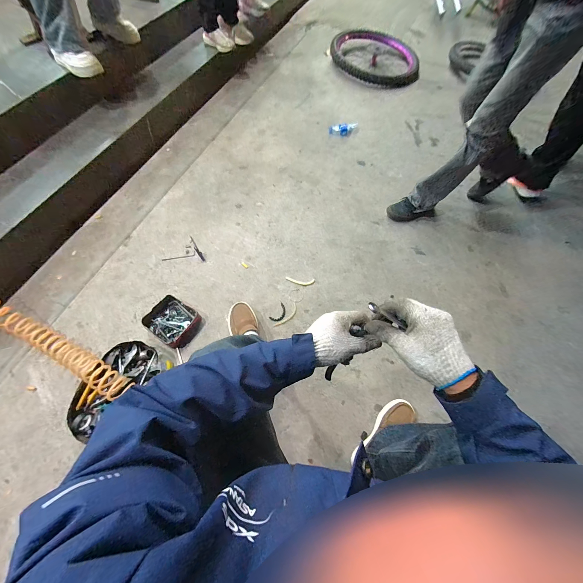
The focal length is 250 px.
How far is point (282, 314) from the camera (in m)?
1.004
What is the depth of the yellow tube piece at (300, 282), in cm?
107.3
